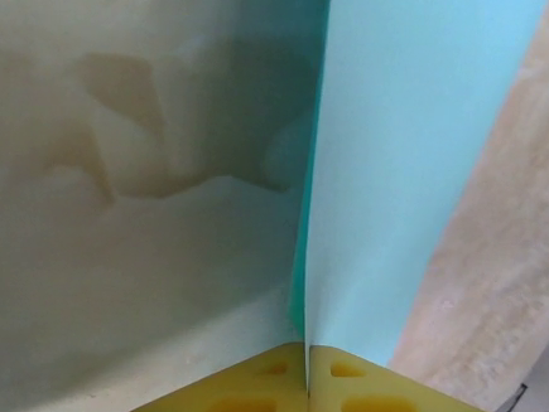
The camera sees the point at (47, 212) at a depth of 7 centimeters.
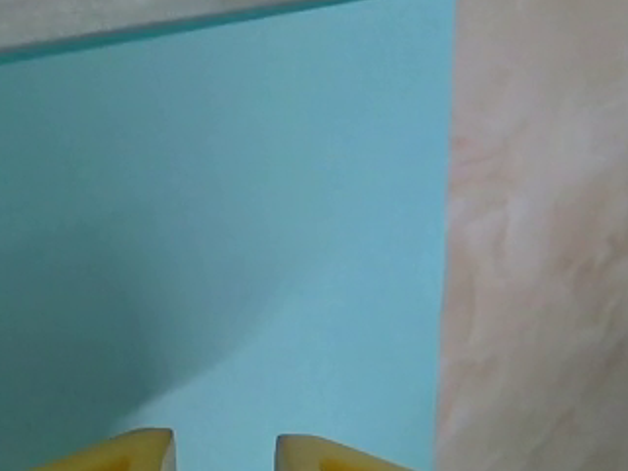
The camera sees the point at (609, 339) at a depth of 20 centimeters.
